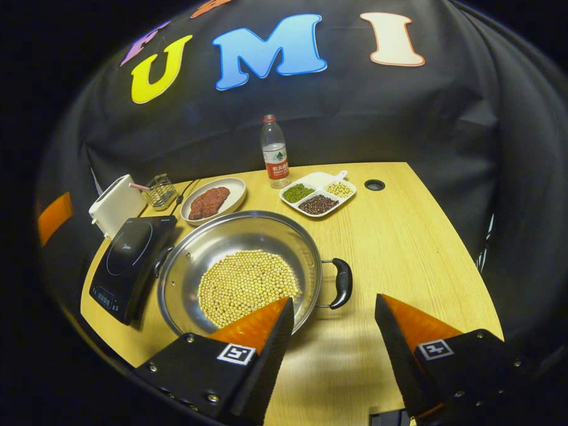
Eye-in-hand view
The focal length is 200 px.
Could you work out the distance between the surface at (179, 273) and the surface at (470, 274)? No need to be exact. 0.52 m
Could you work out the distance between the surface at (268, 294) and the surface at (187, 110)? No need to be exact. 0.69 m
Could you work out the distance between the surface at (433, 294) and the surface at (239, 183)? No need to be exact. 0.57 m
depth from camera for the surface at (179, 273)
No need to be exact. 0.32 m
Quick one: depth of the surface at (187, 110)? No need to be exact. 0.55 m
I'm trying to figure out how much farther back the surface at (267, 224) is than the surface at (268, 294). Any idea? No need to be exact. 0.07 m
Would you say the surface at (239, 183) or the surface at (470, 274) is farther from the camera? the surface at (239, 183)
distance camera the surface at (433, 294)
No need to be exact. 0.21 m
